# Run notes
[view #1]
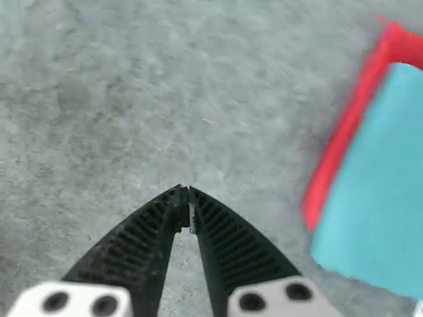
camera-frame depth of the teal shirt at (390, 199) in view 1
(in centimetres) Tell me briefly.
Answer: About 18.8 cm.
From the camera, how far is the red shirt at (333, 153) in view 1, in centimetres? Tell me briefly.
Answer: Approximately 20.0 cm.
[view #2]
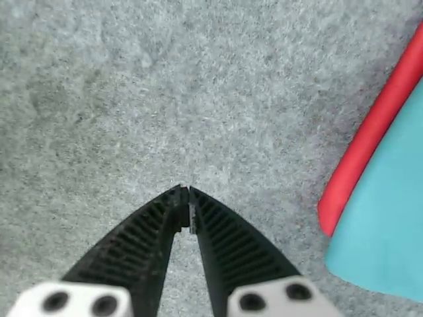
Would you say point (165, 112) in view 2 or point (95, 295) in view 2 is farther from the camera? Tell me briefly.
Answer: Point (165, 112) in view 2 is more distant.
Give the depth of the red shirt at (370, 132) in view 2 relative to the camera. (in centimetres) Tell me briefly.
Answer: The depth is 16.1 cm.
